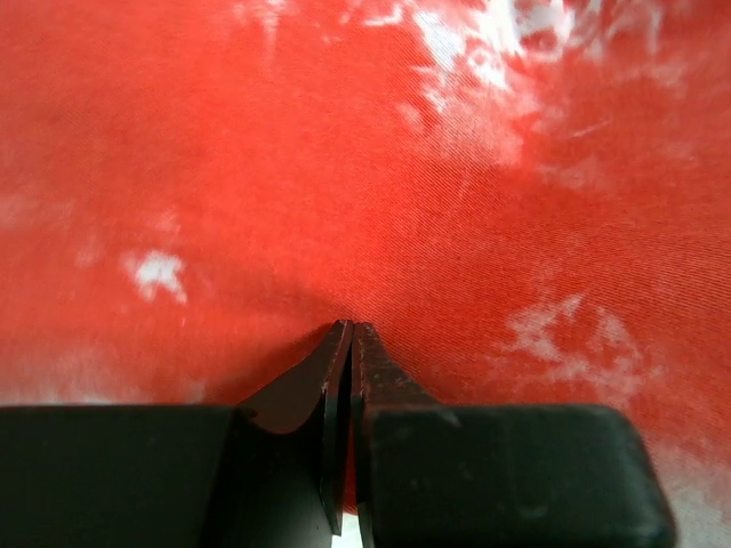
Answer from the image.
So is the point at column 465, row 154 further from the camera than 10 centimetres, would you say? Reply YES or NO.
YES.
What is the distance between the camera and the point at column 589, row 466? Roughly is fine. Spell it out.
Three centimetres.
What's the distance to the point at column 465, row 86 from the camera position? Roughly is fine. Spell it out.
Fifteen centimetres.
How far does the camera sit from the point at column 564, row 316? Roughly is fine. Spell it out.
Fourteen centimetres.
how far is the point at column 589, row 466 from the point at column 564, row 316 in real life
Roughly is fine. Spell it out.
Twelve centimetres.
